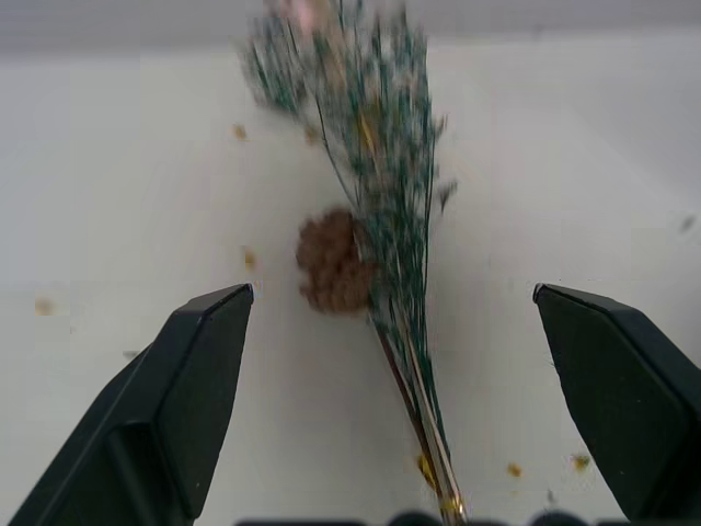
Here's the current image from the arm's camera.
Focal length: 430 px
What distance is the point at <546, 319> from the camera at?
100 mm
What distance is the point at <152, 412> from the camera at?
60 mm
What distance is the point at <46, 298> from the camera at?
183 mm
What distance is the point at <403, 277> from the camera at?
189 mm
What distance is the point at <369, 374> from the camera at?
173 mm
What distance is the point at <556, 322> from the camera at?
96 mm
